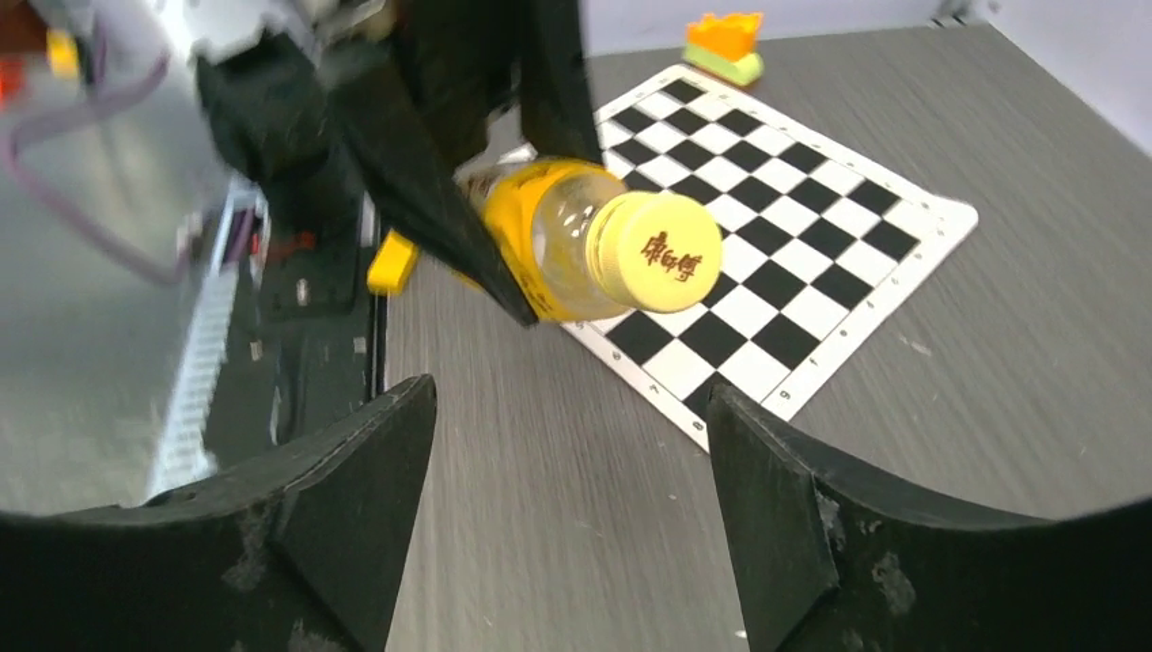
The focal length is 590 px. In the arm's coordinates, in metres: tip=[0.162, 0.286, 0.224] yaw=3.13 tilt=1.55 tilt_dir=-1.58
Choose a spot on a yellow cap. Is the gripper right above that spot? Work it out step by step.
Yellow cap: pixel (654, 245)
Going straight down, the gripper lands at: (559, 603)
Error right in the picture ~ 0.020 m
Error up in the picture ~ 0.026 m
Picture right, in the arm's axes = (cos(yaw), sin(yaw)) = (cos(3.13), sin(3.13)) = (-1.000, 0.012)
Picture up, in the arm's axes = (-sin(yaw), cos(yaw)) = (-0.012, -1.000)
Move = error right * picture right + error up * picture up = 0.020 * (-1.000, 0.012) + 0.026 * (-0.012, -1.000) = (-0.020, -0.026) m
Goal = tip + move = (0.162, 0.286) + (-0.020, -0.026) = (0.142, 0.260) m
Distance to move = sqrt((-0.020)**2 + (-0.026)**2) = 0.033 m
Lined up (within 0.02 m)? 0.033 >= 0.02, so no
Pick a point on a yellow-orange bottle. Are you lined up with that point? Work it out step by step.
Yellow-orange bottle: pixel (610, 247)
Going straight down, the gripper lands at: (559, 603)
Error right in the picture ~ 0.010 m
Error up in the picture ~ 0.028 m
Picture right, in the arm's axes = (cos(yaw), sin(yaw)) = (cos(3.13), sin(3.13)) = (-1.000, 0.012)
Picture up, in the arm's axes = (-sin(yaw), cos(yaw)) = (-0.012, -1.000)
Move = error right * picture right + error up * picture up = 0.010 * (-1.000, 0.012) + 0.028 * (-0.012, -1.000) = (-0.010, -0.028) m
Goal = tip + move = (0.162, 0.286) + (-0.010, -0.028) = (0.152, 0.258) m
Distance to move = sqrt((-0.010)**2 + (-0.028)**2) = 0.030 m
Lined up (within 0.02 m)? 0.030 >= 0.02, so no
